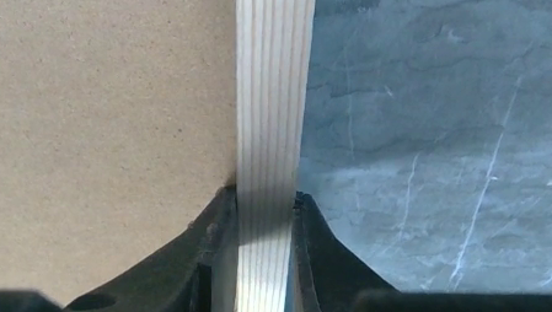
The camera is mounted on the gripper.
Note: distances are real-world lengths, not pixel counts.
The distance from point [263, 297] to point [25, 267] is 9.4 cm.
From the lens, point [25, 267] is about 20.3 cm away.
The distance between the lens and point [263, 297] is 17.8 cm.
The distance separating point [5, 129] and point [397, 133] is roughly 11.3 cm.
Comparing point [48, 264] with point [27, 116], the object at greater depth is point [48, 264].
